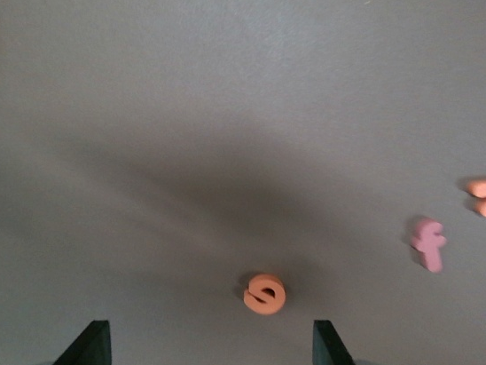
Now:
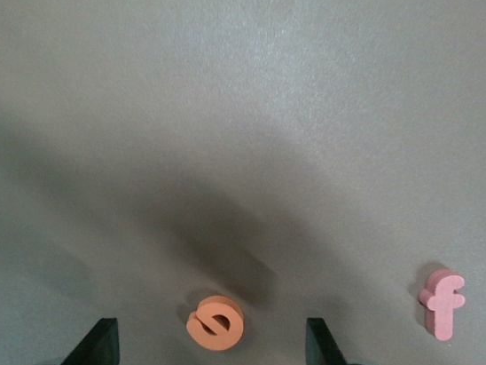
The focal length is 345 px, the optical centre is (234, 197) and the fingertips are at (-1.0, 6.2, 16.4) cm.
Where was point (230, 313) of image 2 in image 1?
[274, 285]
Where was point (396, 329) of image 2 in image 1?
[400, 270]
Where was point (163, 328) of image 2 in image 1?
[226, 305]
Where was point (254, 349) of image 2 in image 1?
[298, 308]
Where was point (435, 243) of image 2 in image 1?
[414, 201]
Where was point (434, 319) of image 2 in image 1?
[425, 258]
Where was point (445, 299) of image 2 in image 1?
[431, 242]
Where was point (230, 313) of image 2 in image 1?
[273, 285]
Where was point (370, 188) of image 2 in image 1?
[349, 161]
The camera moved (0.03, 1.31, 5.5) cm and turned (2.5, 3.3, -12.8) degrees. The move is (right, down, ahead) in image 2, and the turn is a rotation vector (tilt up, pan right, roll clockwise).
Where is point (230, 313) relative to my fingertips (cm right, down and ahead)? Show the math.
Match in image 1: (274, 285)
Lens distortion: small
Without the rotation = (274, 285) rotated by (-2.5, -3.3, 12.8) degrees = (232, 305)
Parallax in y = 305 - 313 = -8 px, too small to triangulate
Depth by eye ~ 16.2 cm
Right of the camera = (x - centre x) * depth / focal length = (230 - 234) * 16.2 / 345 = -0.2 cm
Down from the camera = (y - centre y) * depth / focal length = (313 - 197) * 16.2 / 345 = 5.4 cm
Offset = (right, down, depth) - fingertips = (-0.2, 5.4, 16.2) - (-1.0, 6.2, 16.4) = (0.8, -0.8, -0.2) cm
Between the fingers? yes
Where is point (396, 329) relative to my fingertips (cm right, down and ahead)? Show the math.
Match in image 1: (400, 270)
Lens distortion: small
Without the rotation = (400, 270) rotated by (-2.5, -3.3, 12.8) degrees = (357, 316)
Parallax in x = 357 - 396 = -39 px
Pixels from centre = 357 - 234 = 123 px
Depth = (focal length * move right - pixels from centre * move ahead) / parallax = (345 * 0.03 - 123 * 5.5) / (-39) = (10.35 - 676.5) / (-39) = -666.15 / (-39) = 17.1 cm
Right of the camera ~ 8.2 cm
Down from the camera ~ 6.6 cm
Offset = (right, down, depth) - fingertips = (8.2, 6.6, 17.1) - (-1.0, 6.2, 16.4) = (9.2, 0.4, 0.7) cm
Between the fingers? no
